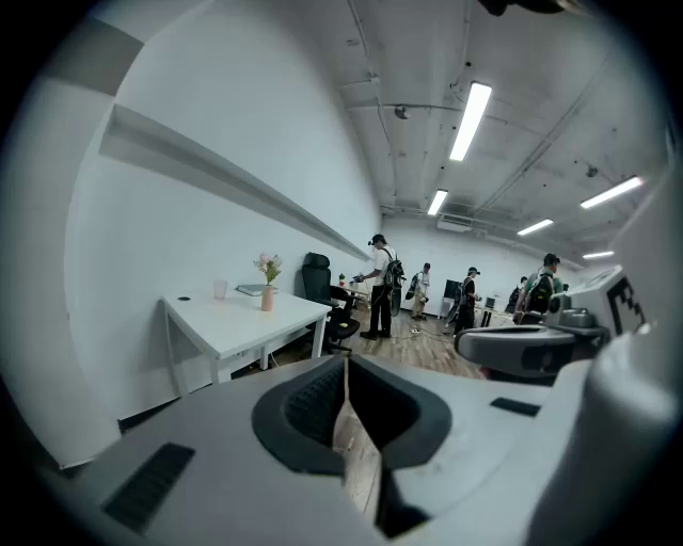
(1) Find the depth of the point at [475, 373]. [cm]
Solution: 159.3 centimetres from the camera.
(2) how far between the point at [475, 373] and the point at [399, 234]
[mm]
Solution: My estimate is 4404 millimetres.
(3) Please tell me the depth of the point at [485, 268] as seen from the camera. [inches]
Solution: I'd estimate 166.9 inches.
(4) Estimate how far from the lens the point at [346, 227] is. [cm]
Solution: Looks like 235.8 centimetres.
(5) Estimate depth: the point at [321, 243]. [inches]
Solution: About 82.4 inches.
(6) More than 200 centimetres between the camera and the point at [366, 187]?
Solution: Yes
